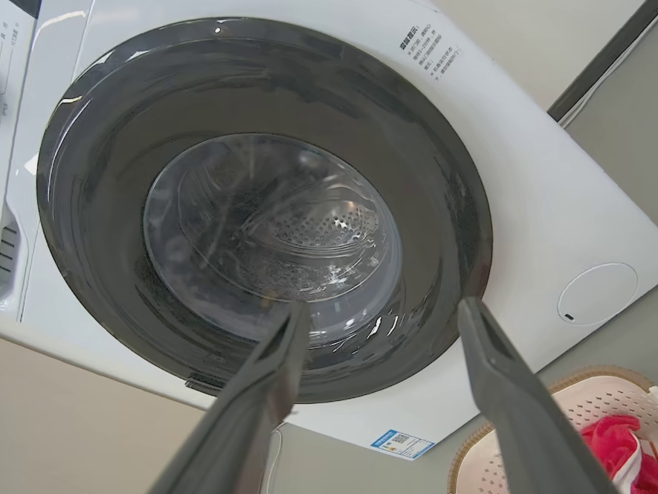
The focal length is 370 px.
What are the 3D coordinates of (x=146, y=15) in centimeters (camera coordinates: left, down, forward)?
(16.8, -21.4, 37.1)

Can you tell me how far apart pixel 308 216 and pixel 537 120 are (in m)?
0.300

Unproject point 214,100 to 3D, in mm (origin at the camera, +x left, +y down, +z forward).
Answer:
(104, -136, 364)

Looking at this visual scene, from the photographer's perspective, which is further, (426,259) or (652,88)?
(652,88)

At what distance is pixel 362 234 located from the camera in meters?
0.496

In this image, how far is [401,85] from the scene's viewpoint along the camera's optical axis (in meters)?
0.340

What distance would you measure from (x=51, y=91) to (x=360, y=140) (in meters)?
0.325

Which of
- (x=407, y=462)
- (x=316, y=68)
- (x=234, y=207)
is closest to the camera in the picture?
(x=316, y=68)

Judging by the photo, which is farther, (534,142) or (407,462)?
(407,462)

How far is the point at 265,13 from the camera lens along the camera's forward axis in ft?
1.161

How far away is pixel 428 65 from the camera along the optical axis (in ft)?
1.196

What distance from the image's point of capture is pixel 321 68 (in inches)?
13.25

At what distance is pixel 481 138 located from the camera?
1.295ft

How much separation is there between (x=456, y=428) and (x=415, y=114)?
0.608 metres

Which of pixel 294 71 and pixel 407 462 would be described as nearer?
pixel 294 71

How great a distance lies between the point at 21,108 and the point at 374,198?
392mm

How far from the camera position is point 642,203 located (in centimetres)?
56.6

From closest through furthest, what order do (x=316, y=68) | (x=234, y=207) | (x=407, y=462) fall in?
(x=316, y=68) → (x=234, y=207) → (x=407, y=462)

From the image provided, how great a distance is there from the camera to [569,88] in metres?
0.869

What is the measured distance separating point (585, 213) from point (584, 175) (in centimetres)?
5.3

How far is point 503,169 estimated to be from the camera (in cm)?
41.1

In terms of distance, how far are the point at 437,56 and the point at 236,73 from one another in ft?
0.630

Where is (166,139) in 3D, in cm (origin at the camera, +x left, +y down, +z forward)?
(15.8, -10.5, 39.0)
